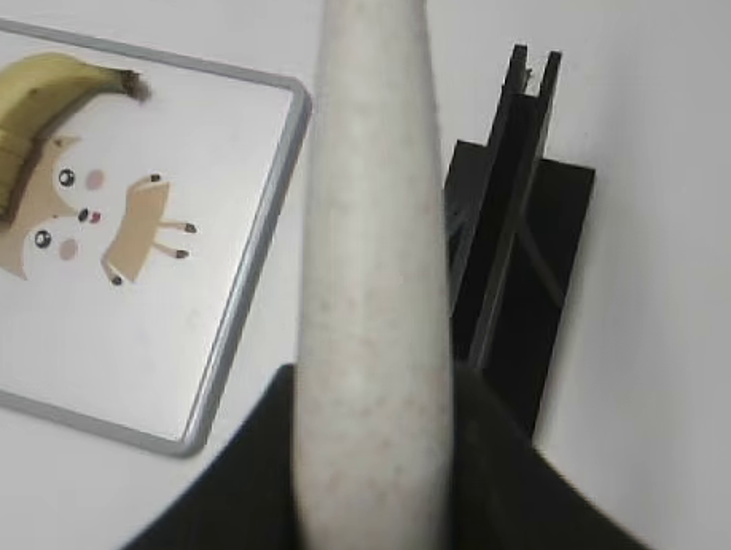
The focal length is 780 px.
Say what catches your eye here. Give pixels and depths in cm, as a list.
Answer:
- knife (368,196): 9.9 cm

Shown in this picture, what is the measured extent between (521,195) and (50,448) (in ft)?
0.976

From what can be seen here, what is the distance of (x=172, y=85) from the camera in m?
0.475

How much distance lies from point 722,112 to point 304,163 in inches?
9.27

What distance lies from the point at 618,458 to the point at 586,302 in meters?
0.081

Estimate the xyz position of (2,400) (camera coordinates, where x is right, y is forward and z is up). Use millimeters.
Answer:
(-201, 443, -70)

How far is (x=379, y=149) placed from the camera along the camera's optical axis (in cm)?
10.1

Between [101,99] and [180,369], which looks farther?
[101,99]

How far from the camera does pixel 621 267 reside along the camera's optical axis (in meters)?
0.415

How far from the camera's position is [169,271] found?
44.6 cm

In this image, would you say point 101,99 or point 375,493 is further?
point 101,99

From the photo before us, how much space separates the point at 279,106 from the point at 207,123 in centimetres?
4.4

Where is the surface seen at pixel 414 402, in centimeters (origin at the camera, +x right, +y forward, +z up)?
(0.6, 9.4, -1.5)

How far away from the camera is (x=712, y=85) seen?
43.1cm

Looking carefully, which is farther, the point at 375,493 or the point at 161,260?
the point at 161,260

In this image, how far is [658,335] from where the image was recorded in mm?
404

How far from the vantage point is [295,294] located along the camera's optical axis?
44.0 cm

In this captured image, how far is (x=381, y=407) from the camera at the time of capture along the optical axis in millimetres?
93
